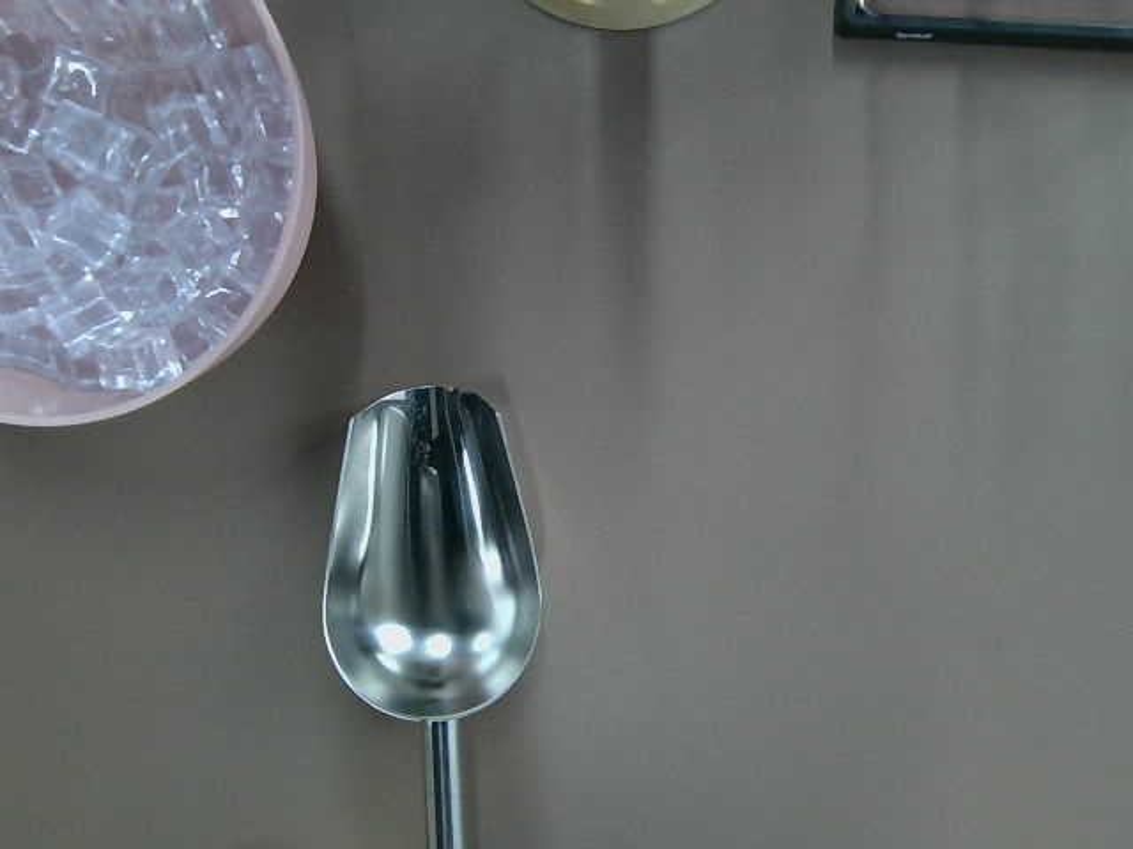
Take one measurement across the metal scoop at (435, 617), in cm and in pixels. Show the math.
Physical size ~ 9.6 cm
Edges: (324, 605), (537, 629)
Apparent size = sqrt((537 - 324)**2 + (629 - 605)**2) = 214 px
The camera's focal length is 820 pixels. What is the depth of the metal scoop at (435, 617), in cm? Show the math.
Depth = focal length * physical size / apparent size = 820 * 9.6 / 214 = 36.8 cm
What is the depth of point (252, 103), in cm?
33.1
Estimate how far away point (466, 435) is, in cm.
37.7
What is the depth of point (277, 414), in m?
0.395
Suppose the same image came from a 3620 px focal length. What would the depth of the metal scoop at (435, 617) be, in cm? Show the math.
Depth = focal length * physical size / apparent size = 3620 * 9.6 / 214 = 162.4 cm
